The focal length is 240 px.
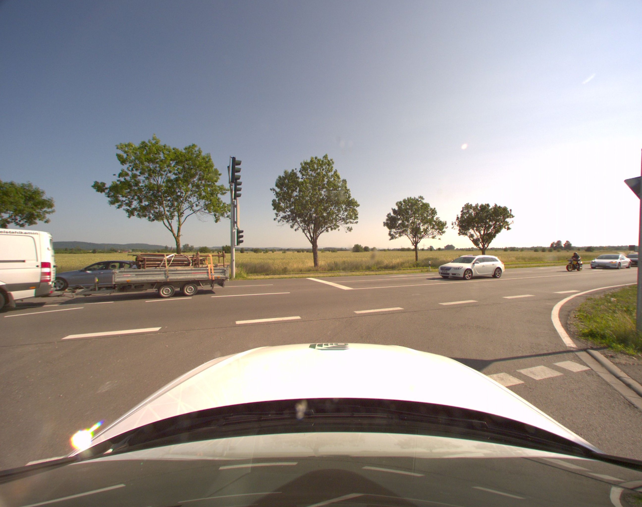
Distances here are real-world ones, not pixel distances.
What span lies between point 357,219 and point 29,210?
96.8 feet

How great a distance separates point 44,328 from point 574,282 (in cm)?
2099

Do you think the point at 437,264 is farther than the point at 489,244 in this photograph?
No

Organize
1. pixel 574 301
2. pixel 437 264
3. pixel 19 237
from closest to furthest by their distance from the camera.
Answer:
pixel 19 237 → pixel 574 301 → pixel 437 264

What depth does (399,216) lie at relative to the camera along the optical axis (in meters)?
34.5

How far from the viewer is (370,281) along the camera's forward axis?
14090 millimetres

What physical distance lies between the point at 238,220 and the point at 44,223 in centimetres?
1995

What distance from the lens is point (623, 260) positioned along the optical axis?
23.5m

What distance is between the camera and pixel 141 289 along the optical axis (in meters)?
8.76

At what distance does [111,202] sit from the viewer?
788 inches

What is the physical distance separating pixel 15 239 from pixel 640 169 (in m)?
14.6

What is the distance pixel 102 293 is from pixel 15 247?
2.51m

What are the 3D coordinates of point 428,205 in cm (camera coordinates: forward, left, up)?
(3284, -1410, 635)

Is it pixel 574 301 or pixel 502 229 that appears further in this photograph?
pixel 502 229

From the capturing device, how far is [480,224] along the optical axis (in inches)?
1481

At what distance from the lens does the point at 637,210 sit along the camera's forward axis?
421 cm

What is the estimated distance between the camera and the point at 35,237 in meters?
6.99

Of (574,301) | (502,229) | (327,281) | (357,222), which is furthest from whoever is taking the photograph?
(502,229)

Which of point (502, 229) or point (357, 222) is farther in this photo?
point (502, 229)

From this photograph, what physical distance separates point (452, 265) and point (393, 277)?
12.6 ft

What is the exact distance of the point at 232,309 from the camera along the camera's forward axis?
6873mm

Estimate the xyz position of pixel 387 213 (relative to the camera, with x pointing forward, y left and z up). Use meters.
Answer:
(33.24, -8.63, 5.27)

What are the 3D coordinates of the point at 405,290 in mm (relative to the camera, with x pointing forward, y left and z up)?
(10368, -3451, -1639)
